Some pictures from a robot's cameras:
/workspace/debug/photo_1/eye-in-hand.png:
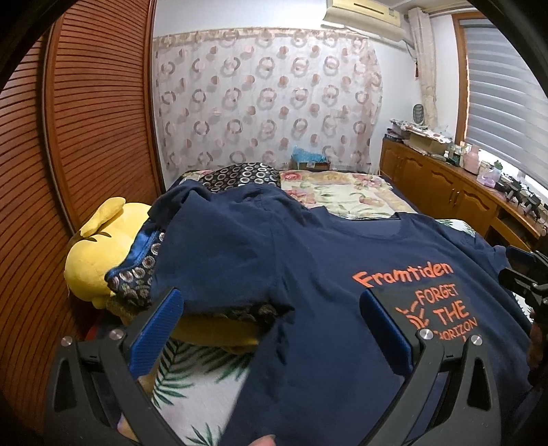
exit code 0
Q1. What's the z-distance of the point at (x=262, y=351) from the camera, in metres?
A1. Somewhere near 0.171m.

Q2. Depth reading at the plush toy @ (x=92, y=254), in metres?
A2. About 0.371m.

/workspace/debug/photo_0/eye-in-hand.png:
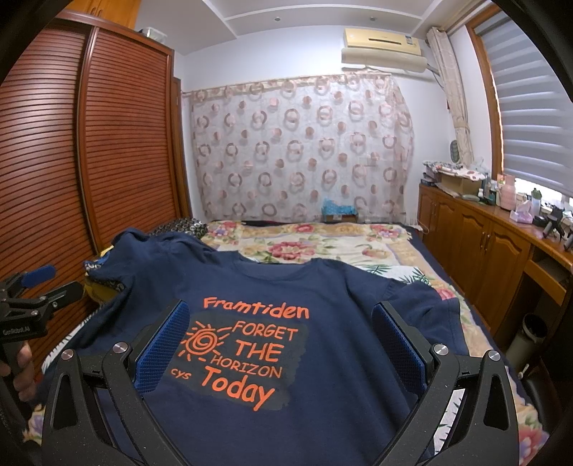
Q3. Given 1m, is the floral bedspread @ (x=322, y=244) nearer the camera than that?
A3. no

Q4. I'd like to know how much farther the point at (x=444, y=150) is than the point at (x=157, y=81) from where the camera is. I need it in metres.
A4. I'd say 0.750m.

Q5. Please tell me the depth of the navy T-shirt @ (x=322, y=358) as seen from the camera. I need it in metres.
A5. It's roughly 0.250m from the lens.

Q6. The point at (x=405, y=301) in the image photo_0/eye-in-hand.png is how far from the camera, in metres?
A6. It's roughly 0.310m from the lens.

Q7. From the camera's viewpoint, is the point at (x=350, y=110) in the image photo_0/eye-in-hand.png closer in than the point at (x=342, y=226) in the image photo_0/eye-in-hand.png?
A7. no

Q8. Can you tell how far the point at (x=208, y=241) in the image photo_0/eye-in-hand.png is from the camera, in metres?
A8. Somewhere near 1.360m.

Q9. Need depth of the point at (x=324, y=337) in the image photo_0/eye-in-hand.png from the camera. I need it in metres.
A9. Estimated at 0.284m.

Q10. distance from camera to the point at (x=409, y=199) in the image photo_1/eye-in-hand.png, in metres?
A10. Maybe 1.697m.

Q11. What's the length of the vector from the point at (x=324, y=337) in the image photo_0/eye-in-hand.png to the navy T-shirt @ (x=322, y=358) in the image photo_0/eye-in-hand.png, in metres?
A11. My estimate is 0.038m.

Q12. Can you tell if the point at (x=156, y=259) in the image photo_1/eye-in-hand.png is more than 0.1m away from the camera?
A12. yes

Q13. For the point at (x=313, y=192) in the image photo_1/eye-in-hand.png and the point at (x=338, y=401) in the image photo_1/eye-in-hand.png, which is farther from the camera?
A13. The point at (x=313, y=192) in the image photo_1/eye-in-hand.png is farther.

